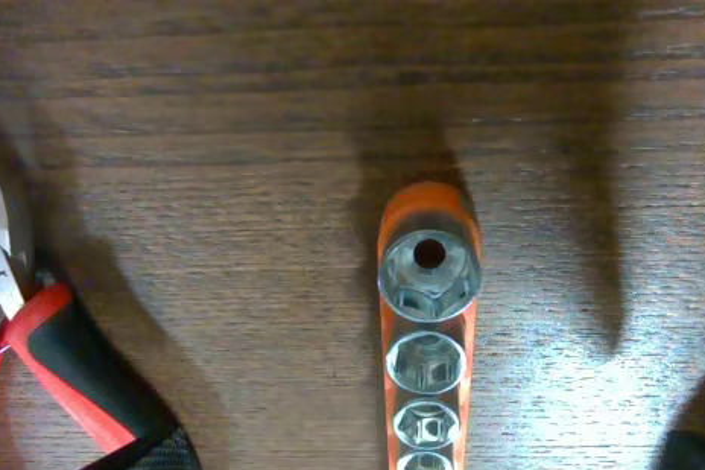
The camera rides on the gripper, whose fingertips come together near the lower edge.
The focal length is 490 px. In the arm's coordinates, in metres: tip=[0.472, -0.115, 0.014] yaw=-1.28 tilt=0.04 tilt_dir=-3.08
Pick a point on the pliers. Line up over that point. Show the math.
Pliers: at (3, 312)
Spot straight below the gripper: (418, 453)
Gap right in the image ≈ -0.083 m
Gap up in the image ≈ 0.024 m
Image right, in the arm's axes = (cos(yaw), sin(yaw)) = (cos(-1.28), sin(-1.28)) = (0.287, -0.958)
Image up, in the arm's axes = (-sin(yaw), cos(yaw)) = (0.958, 0.287)
Move = gap right · image right + gap up · image up = -0.083 · (0.287, -0.958) + 0.024 · (0.958, 0.287) = (-0.001, 0.086) m
Goal = tip + move = (0.472, -0.115) + (-0.001, 0.086) = (0.471, -0.029) m
Length of the move = √((-0.001)² + 0.086²) = 0.086 m
Lined up before moving (within 0.02 m)? 0.086 ≥ 0.02, so no
